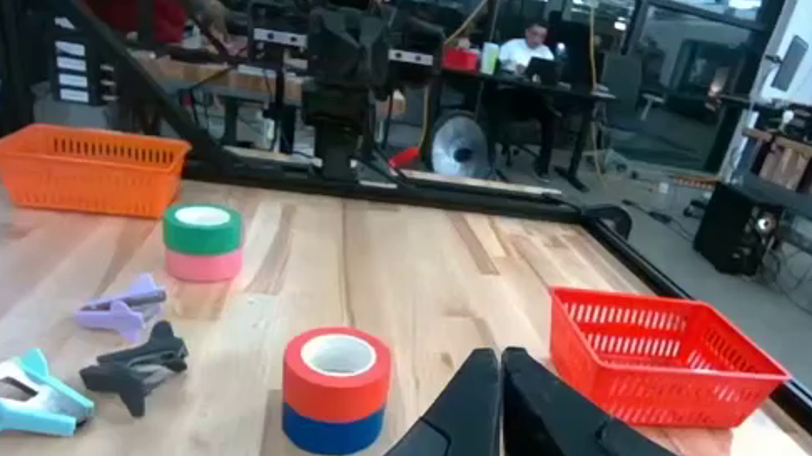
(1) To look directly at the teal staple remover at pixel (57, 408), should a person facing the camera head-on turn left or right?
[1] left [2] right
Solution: 2
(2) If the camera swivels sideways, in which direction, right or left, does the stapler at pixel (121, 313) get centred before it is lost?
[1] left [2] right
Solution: 1
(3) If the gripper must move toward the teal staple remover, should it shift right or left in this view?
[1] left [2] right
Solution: 1
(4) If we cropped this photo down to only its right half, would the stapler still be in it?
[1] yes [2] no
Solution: 2
